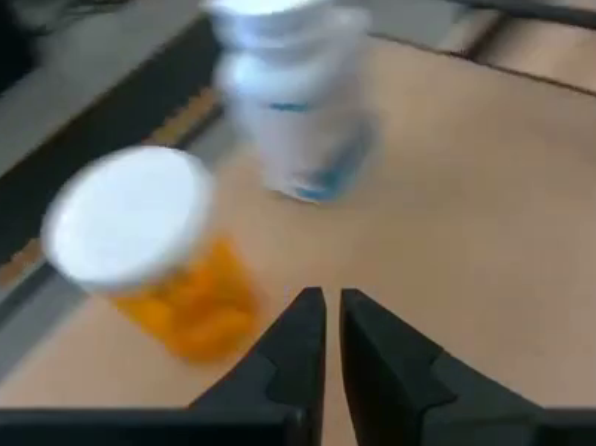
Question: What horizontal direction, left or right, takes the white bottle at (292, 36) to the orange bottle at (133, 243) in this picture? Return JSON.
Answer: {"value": "left"}

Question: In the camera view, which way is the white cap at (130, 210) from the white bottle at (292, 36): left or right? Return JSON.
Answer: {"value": "left"}

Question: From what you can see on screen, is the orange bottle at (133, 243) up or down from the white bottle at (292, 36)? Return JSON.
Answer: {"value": "down"}

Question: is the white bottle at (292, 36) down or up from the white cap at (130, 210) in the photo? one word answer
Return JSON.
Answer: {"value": "up"}

